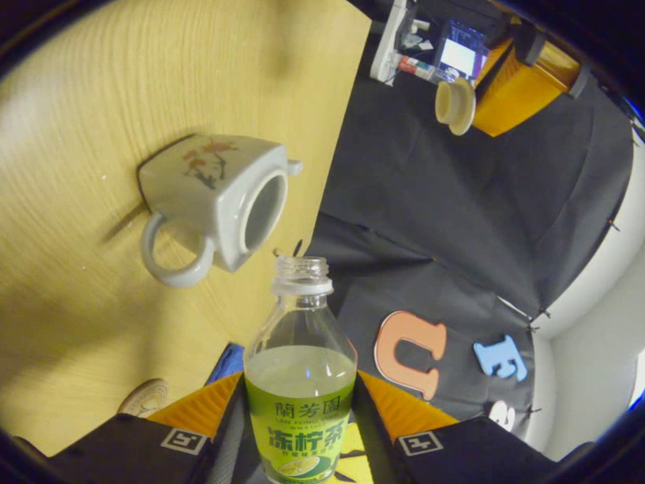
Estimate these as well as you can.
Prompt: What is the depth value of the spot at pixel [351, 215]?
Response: roughly 0.886 metres

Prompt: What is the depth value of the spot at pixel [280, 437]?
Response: roughly 0.090 metres

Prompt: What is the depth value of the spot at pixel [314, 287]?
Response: roughly 0.118 metres

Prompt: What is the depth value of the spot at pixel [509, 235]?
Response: roughly 0.954 metres

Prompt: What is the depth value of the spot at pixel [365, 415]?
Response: roughly 0.090 metres

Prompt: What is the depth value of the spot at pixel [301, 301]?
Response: roughly 0.117 metres

